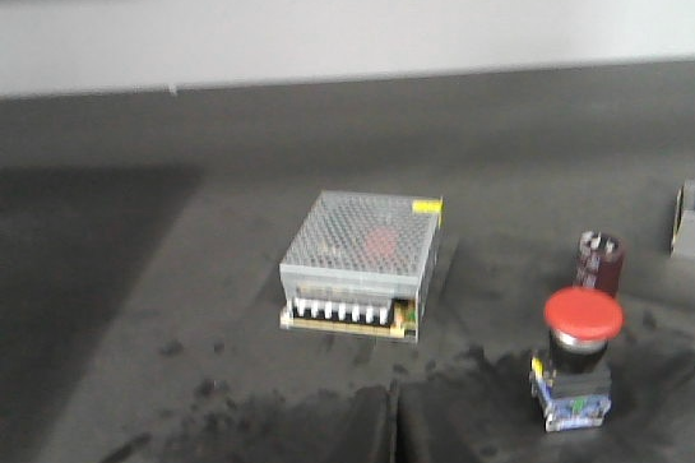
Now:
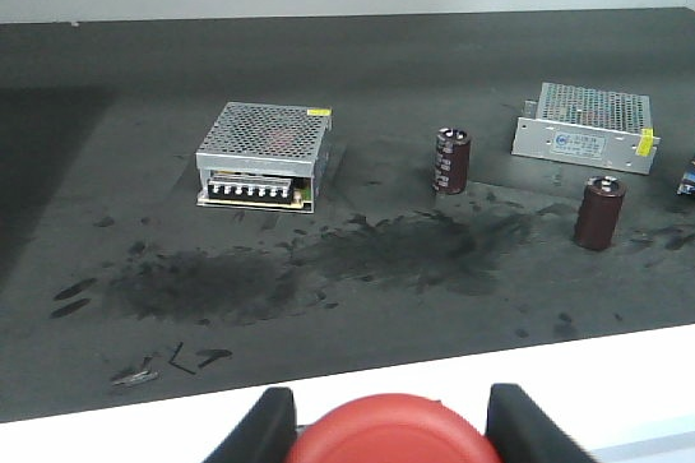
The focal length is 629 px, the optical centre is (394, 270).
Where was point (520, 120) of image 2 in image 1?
[684, 212]
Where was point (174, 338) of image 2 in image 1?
out of view
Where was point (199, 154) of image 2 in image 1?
[284, 267]
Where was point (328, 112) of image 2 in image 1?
[437, 207]
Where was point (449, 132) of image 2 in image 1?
[595, 239]
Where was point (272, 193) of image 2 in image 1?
[368, 318]
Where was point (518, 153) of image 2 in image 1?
[680, 256]
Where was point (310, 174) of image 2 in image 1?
[415, 293]
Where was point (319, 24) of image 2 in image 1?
[428, 83]
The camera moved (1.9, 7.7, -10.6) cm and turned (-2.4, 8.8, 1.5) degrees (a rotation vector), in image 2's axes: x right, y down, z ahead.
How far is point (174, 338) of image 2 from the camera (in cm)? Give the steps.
In image 1: out of view, so can't triangulate
Depth ≈ 39.9 cm
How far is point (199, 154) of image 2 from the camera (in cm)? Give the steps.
In image 1: (284, 267)
Lens distortion: small
With the camera's turn undone = (284, 267) rotated by (2.4, -8.8, -1.5) degrees = (180, 244)
Disparity in y = 244 − 154 = 90 px
Pixels from centre = 244 − 270 = -26 px
Depth = (focal length × move down − pixels from centre × move ahead) / disparity = (629 × 7.7 − (-26) × (-10.6)) / 90 = (4843.3 − 275.6) / 90 = 4567.7 / 90 = 50.8 cm
